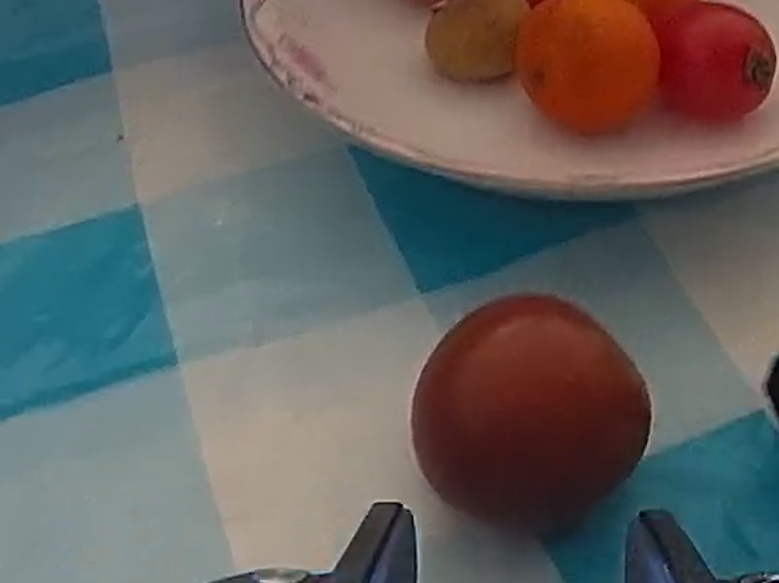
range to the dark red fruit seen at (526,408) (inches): 6.7
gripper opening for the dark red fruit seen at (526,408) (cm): 4.1
